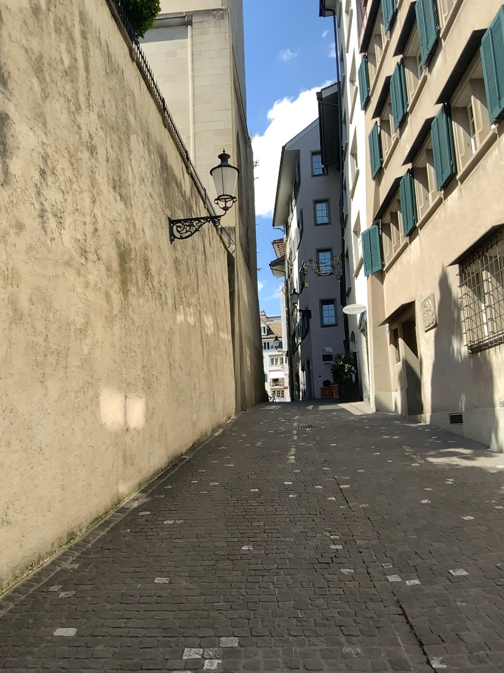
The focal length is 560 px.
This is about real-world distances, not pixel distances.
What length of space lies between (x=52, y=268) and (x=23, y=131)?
1.05 metres

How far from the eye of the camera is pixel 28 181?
4281 millimetres

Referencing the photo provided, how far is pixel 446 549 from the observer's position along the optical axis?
4.17 m

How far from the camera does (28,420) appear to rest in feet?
13.2

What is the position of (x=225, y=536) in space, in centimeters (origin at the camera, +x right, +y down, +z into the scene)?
(-23, 167, 465)

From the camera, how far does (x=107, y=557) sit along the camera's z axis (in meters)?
4.20

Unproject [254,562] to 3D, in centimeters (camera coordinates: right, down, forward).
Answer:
(1, 165, 407)

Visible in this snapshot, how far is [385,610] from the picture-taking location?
3.28 meters

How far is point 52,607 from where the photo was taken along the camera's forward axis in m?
3.37

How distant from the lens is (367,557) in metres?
4.12

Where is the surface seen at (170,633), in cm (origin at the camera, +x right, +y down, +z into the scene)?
(-44, 161, 302)

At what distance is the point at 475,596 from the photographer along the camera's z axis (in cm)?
336

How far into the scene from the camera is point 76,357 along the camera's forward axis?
4.89 meters

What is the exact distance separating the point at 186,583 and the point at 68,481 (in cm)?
142

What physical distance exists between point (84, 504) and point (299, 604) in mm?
2250
